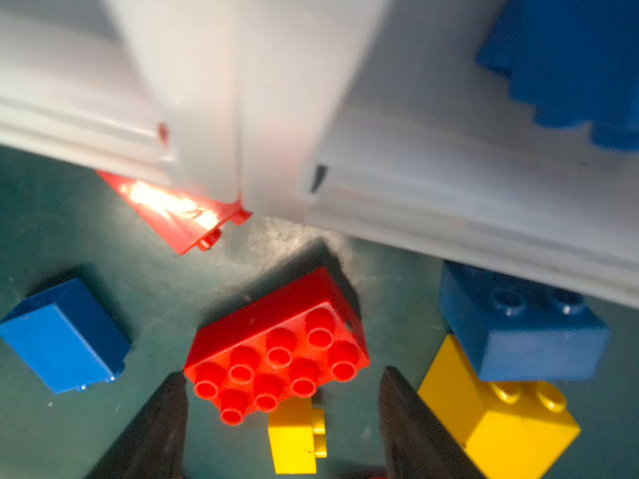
<question>How do I get my jaws over to the small yellow brick at pixel (296, 436)? Need all three directions.
[a] 1.1 centimetres to the right, 5.9 centimetres up and 2.3 centimetres forward
[b] 1.1 centimetres to the right, 5.9 centimetres down and 2.3 centimetres forward</question>
<answer>b</answer>
<question>How far are the fingers' ends from the big yellow brick at pixel (497, 417)?
[a] 7.7 centimetres
[b] 11.4 centimetres
[c] 5.2 centimetres</question>
<answer>a</answer>
